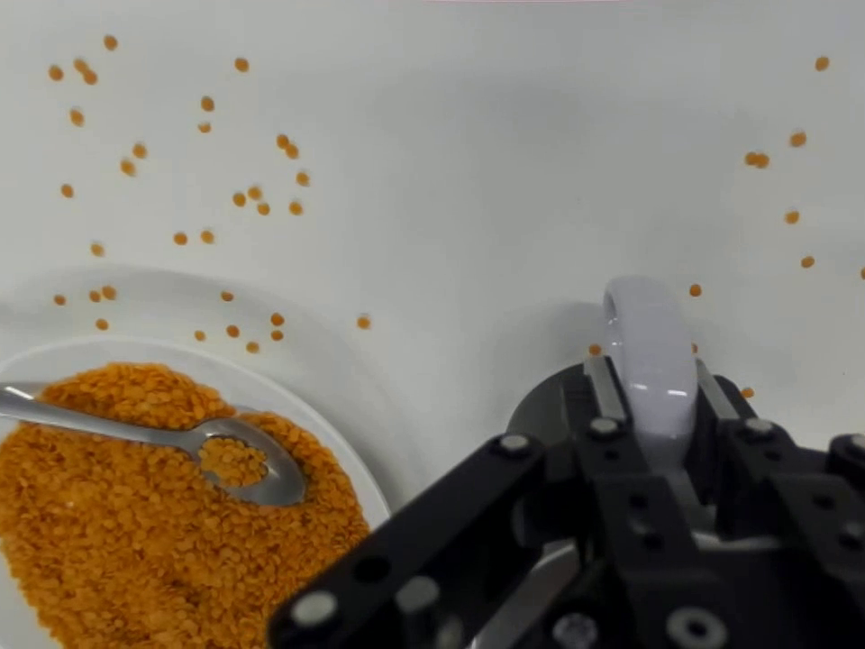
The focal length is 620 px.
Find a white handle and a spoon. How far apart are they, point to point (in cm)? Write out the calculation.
White handle: pixel (646, 330), depth ≈ 15.4 cm
Spoon: pixel (277, 492), depth ≈ 23.6 cm
Offset in the image plane ≈ 14.0 cm
Depth offset = 23.6 - 15.4 = 8.2 cm
Straight-line distance = √(offset in the image plane² + depth offset²) = √(14.0² + 8.2²) = 16.2 cm
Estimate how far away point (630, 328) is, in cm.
15.4
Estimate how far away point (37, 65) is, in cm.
20.1
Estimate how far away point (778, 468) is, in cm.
11.2
